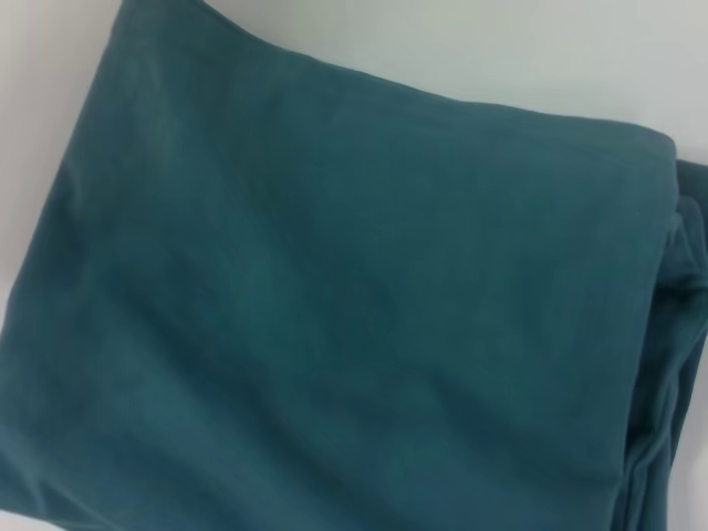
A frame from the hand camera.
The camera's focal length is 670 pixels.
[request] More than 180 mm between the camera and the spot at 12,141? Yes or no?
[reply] yes
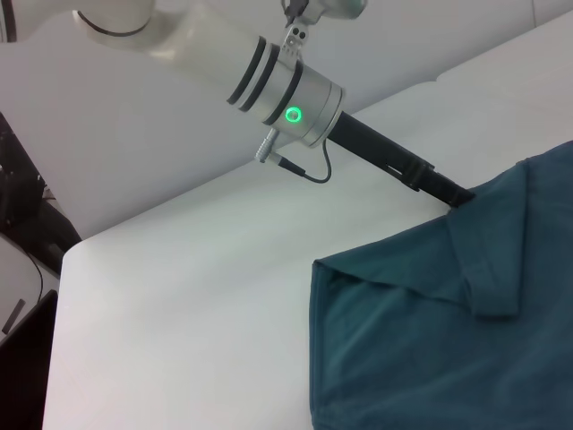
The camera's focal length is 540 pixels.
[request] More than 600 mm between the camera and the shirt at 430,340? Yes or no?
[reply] no
